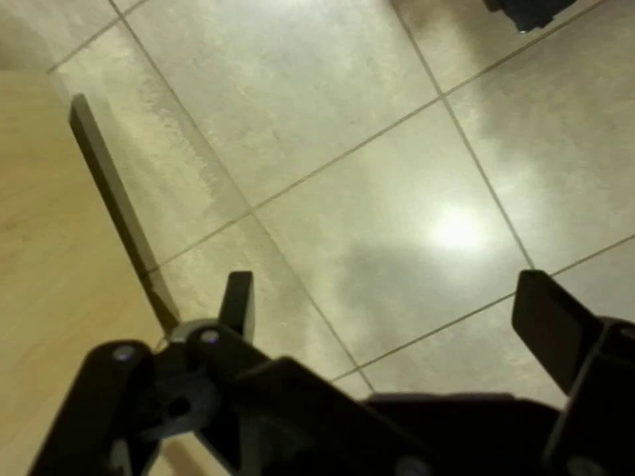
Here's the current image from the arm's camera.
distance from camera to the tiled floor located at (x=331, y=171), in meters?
0.779 m

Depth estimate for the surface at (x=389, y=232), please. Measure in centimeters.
80.9 cm

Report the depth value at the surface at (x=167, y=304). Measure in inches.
34.0 in

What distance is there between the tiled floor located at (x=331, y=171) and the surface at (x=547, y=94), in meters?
0.337 m

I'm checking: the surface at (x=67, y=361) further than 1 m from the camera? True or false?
false

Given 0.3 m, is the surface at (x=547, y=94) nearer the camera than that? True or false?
false

